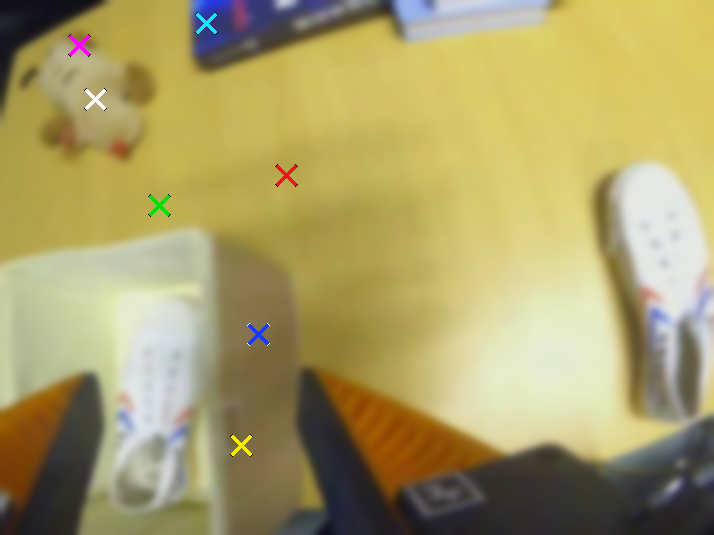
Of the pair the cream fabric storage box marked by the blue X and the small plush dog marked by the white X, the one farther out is the small plush dog.
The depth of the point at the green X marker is 467 mm.
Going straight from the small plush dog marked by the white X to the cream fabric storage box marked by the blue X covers 383 mm.
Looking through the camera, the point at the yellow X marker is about 265 mm away.
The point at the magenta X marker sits 508 mm from the camera.
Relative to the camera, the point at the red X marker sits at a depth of 441 mm.
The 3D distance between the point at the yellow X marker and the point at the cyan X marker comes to 496 mm.
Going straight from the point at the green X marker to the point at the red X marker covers 148 mm.
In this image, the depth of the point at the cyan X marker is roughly 452 mm.
